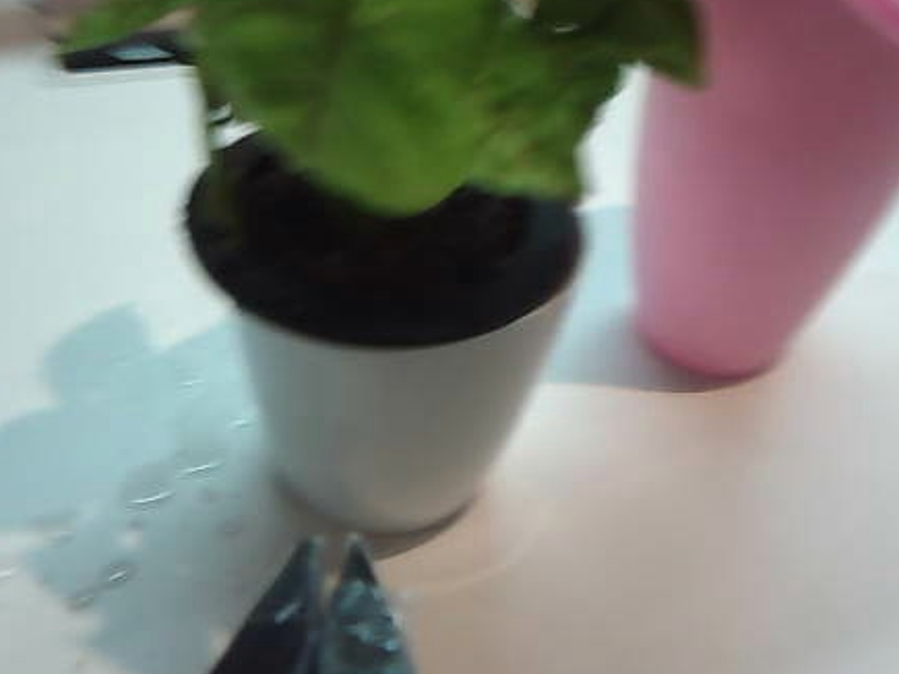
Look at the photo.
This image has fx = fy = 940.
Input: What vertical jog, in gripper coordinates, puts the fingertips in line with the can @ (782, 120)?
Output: Down 6.2 cm.
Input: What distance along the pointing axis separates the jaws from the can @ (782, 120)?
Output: 25.5 cm.
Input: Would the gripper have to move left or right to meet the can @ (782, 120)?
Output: Right.
